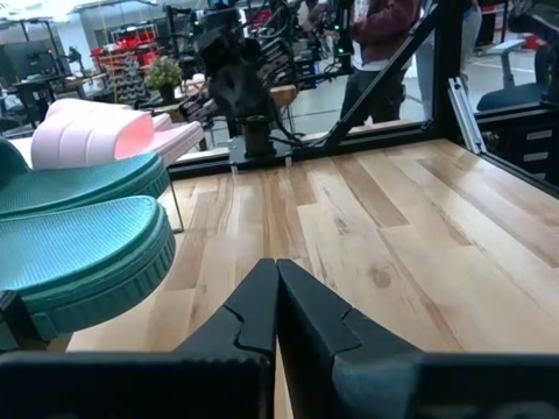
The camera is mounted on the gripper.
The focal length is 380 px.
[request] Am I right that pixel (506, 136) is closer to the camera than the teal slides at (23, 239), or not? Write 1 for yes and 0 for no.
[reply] 0
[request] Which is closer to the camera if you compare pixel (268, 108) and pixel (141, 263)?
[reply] pixel (141, 263)
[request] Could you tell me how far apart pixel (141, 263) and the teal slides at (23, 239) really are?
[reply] 2.6 inches
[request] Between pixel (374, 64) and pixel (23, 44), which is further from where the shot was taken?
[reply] pixel (23, 44)
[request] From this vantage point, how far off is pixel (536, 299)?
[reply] 13.2 inches
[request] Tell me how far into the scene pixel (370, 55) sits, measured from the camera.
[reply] 71.1 inches
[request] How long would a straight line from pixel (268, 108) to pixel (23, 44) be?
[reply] 194.2 inches
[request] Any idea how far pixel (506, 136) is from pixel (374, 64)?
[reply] 48.4 inches
